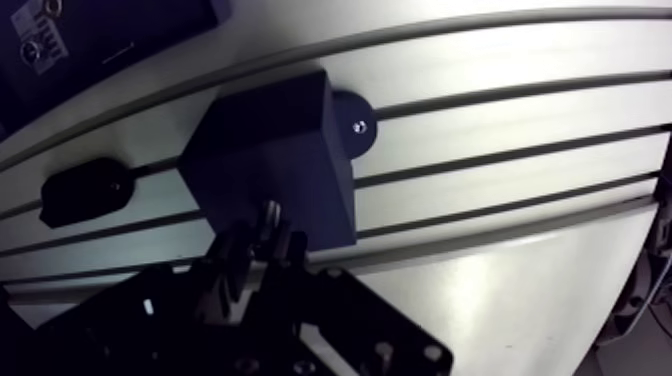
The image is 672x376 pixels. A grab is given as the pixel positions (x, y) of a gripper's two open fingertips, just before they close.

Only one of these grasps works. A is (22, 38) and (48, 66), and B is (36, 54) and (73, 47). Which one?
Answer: A

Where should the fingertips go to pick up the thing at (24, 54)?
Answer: [[27, 23], [47, 73]]

